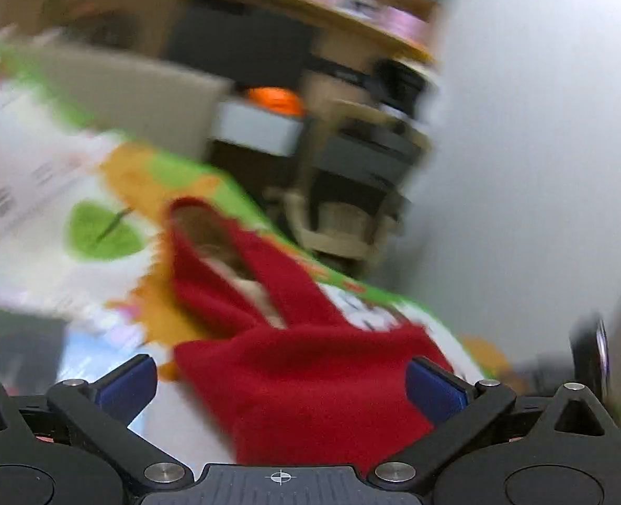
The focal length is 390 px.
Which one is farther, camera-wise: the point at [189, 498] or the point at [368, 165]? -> the point at [368, 165]
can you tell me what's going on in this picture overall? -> a gripper with dark jaws and blue pads is in front of a piece of red fabric lying on a colourful patterned surface. behind it there's a blurry room with a beige chair, a small orange item and a pale wall on the right.
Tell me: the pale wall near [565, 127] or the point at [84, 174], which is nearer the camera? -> the point at [84, 174]
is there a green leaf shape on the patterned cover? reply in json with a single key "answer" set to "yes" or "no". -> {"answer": "yes"}
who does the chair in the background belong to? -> i can't tell who owns the chair from a photo.
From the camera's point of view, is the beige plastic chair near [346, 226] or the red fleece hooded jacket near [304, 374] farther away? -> the beige plastic chair
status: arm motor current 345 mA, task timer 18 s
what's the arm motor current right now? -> the arm motor current is 345 mA.
